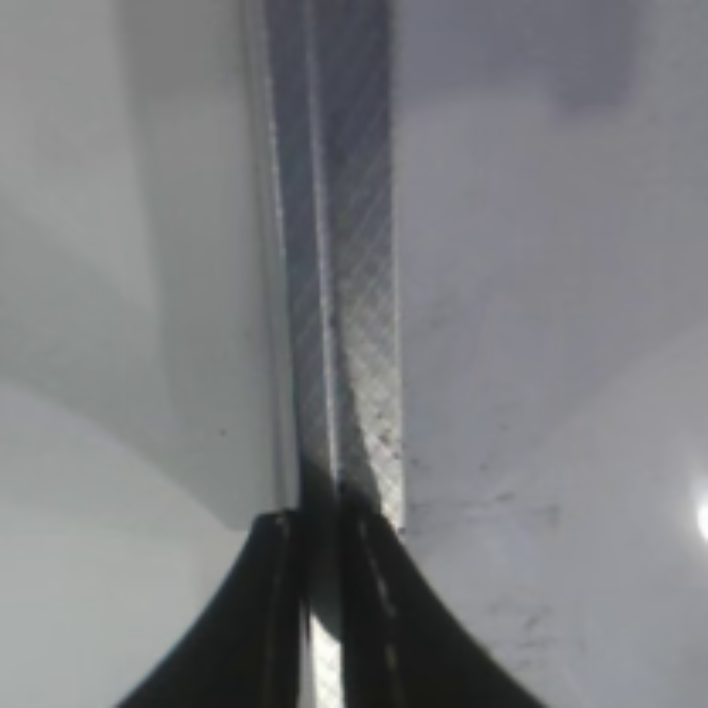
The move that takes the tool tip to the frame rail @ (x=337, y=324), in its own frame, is 2 millimetres right, 42 millimetres up and 5 millimetres forward.
